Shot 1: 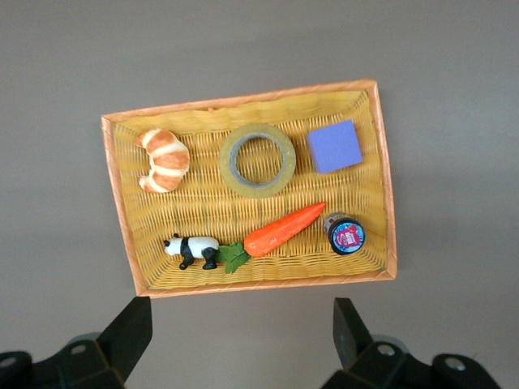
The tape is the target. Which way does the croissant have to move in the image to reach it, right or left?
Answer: right
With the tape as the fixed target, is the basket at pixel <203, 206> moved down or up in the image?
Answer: up
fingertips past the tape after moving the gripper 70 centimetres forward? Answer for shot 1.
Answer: Yes
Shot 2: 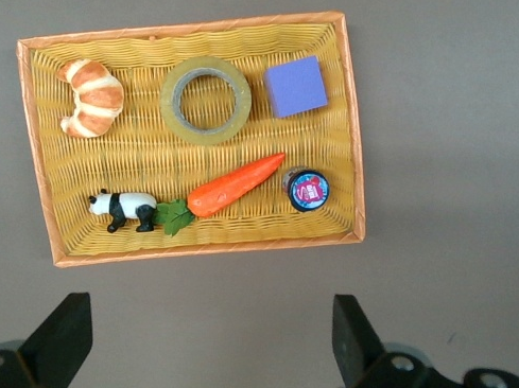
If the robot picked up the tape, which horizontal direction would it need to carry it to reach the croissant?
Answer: left
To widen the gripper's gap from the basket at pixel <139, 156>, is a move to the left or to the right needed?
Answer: right
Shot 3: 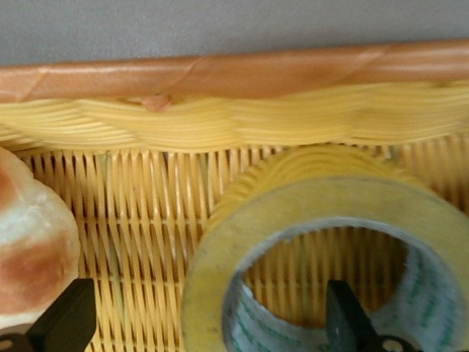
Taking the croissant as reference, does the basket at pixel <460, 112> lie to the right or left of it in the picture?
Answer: right
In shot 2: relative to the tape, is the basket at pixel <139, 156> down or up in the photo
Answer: down
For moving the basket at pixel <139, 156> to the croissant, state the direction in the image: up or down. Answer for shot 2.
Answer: up
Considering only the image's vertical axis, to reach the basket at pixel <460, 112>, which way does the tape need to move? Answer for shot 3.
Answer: up
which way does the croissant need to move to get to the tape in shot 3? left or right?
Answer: right
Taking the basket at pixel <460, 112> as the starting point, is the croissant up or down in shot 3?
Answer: down
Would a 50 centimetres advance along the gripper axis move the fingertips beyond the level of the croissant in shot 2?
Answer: Yes
